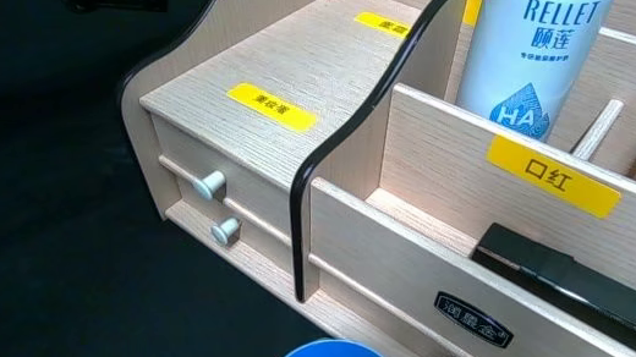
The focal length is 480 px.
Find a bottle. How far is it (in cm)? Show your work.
Location: (544, 7)
Opposite edges: (482, 4), (589, 50)
Span in pixels = sqrt((589 - 482)^2 + (50 - 4)^2) = 116 px
True span: about 4.2 cm
Distance = focal length * true span / span in pixels = 480 * 4.2 / 116 = 17.4 cm
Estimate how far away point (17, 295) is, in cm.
26.4
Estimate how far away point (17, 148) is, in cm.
34.3
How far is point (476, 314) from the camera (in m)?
0.173
